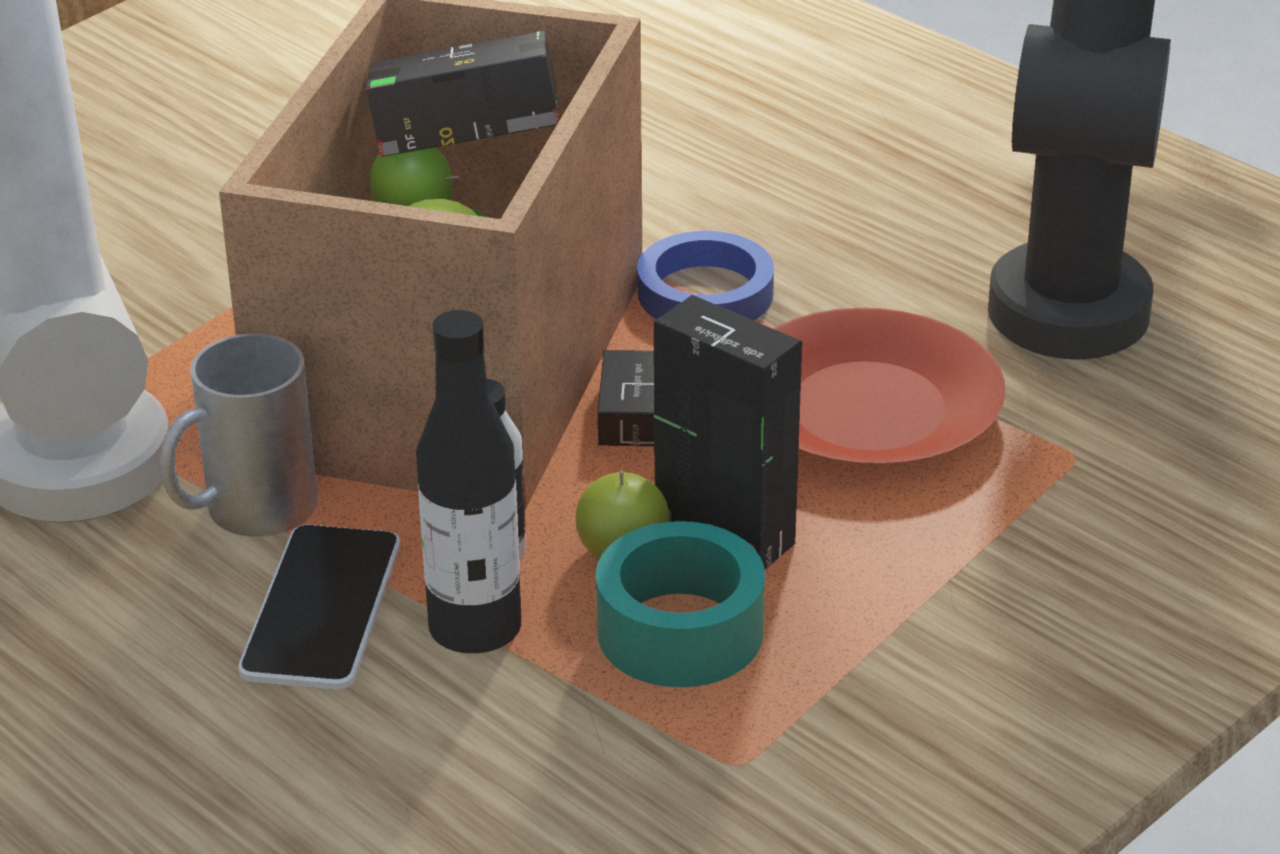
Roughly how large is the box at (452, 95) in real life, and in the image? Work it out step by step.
Actual span ≈ 13.0 cm
Edge pixels: (370, 110), (554, 77)
Span in pixels = √((554 − 370)² + (110 − 77)²) = 187 px
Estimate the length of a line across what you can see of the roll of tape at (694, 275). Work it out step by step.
Actual span ≈ 10.1 cm
Edge pixels: (638, 275), (773, 275)
Span in pixels = 773 − 638 = 135 px
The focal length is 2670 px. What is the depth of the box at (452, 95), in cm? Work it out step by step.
Depth = focal length × actual span ÷ span in pixels = 2670 × 13.0 ÷ 187 = 185.6 cm
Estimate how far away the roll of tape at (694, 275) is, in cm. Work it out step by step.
Depth = focal length × actual span ÷ span in pixels = 2670 × 10.1 ÷ 135 = 199.8 cm
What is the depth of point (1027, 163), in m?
2.178
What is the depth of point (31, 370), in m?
1.732
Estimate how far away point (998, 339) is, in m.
1.973
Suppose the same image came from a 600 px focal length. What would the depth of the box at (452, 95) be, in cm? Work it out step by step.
Depth = focal length × actual span ÷ span in pixels = 600 × 13.0 ÷ 187 = 41.7 cm
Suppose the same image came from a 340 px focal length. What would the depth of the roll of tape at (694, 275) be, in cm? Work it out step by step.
Depth = focal length × actual span ÷ span in pixels = 340 × 10.1 ÷ 135 = 25.4 cm
